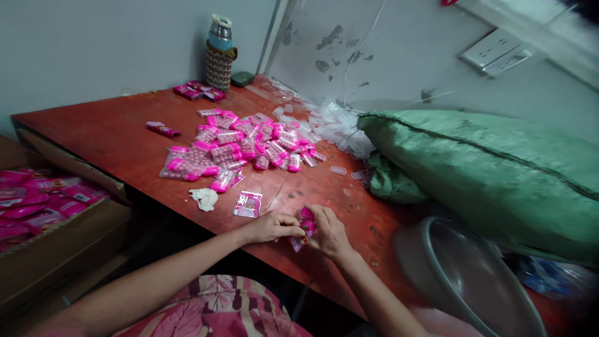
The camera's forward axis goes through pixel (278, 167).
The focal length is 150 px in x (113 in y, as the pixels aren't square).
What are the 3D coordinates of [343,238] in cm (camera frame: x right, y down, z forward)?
(11.9, 17.3, 26.6)

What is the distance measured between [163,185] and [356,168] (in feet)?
2.043

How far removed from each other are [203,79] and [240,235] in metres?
0.685

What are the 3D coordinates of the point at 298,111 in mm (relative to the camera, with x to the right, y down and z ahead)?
(95, -348, 687)

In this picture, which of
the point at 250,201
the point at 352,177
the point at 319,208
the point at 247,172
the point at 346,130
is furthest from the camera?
the point at 346,130

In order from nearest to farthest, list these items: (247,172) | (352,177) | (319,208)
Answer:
(319,208)
(247,172)
(352,177)

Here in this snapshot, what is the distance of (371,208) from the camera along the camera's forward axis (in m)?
0.483

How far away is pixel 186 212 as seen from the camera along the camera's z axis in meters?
0.289

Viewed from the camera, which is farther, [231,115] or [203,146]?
[231,115]

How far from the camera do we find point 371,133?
55.8cm

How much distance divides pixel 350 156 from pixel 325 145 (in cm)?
12.8

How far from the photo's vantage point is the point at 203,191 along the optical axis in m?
0.314

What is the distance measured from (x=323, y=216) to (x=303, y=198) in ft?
0.456

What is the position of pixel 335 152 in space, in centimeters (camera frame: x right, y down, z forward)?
(23.8, -8.6, 60.9)

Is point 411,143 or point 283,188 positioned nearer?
point 283,188

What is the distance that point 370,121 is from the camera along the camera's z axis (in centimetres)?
54.0

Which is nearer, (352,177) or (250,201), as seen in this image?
(250,201)

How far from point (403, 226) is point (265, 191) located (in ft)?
1.584

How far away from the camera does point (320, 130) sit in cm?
62.6

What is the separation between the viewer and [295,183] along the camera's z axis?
432mm

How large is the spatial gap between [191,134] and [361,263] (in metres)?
0.545

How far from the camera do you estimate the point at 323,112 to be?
29.49 inches

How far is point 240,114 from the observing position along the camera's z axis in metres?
0.530
